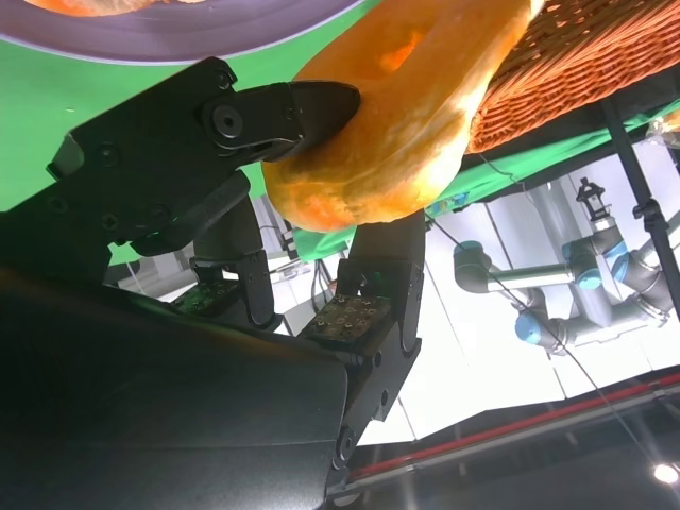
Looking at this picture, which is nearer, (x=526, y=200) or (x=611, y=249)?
(x=611, y=249)

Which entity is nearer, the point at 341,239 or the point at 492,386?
the point at 341,239

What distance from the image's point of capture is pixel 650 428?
3278 mm

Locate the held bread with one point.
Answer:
(393,117)

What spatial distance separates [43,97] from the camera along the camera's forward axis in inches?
7.70

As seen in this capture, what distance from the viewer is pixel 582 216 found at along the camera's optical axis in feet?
4.681

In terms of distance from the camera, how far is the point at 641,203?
30.03 inches

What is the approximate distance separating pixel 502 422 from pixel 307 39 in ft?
15.346

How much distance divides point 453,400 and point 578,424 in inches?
103.20

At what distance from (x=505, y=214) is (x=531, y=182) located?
708 millimetres

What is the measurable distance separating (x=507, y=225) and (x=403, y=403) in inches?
39.64

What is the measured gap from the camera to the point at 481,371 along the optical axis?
1961mm

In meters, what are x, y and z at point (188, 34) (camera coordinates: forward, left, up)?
(0.183, 0.070, 0.098)

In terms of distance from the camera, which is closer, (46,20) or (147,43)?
(46,20)

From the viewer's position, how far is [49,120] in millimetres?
214

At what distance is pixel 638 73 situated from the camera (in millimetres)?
341

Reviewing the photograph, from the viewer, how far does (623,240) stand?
52.73 inches

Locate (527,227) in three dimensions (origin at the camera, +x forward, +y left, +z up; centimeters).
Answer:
(186.0, -82.2, 11.7)
